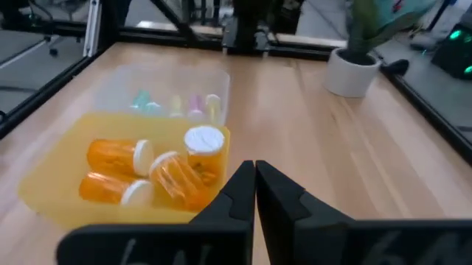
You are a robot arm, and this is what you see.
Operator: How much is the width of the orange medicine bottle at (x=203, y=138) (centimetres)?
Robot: 4.0 cm
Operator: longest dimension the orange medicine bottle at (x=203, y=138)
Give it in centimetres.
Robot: 6.7 cm
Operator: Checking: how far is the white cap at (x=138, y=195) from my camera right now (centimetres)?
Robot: 24.4 cm
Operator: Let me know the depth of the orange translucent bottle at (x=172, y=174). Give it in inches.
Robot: 10.7 in
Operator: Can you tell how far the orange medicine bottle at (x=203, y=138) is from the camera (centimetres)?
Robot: 28.0 cm
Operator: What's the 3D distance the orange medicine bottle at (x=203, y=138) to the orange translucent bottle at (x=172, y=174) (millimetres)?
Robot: 54 mm
